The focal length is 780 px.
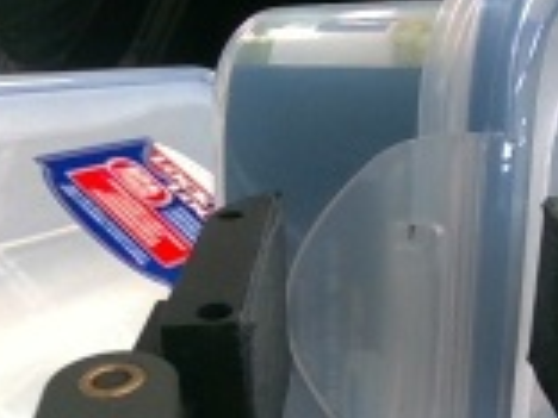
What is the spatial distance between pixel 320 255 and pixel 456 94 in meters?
0.044

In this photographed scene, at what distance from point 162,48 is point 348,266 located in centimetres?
124.5

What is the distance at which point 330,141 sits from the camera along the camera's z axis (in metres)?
0.143

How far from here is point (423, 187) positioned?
0.411 feet

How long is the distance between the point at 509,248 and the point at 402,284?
21mm

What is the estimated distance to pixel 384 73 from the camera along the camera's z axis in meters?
0.134

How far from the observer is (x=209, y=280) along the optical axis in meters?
0.091

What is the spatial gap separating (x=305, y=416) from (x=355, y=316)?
0.081 ft

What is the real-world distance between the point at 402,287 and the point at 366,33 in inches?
1.81

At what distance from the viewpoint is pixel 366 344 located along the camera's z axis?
0.465ft

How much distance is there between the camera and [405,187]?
12.8cm

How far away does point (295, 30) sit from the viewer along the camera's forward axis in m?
0.157

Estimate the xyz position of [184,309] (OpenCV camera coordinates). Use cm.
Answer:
(-1.0, 1.1, 8.5)

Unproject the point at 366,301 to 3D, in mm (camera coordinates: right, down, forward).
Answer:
(16, 17, 140)

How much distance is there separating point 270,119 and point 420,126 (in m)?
0.037

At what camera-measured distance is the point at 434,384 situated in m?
0.130

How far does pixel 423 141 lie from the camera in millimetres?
125

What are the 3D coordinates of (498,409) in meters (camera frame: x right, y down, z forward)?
(0.037, 0.034, 0.126)
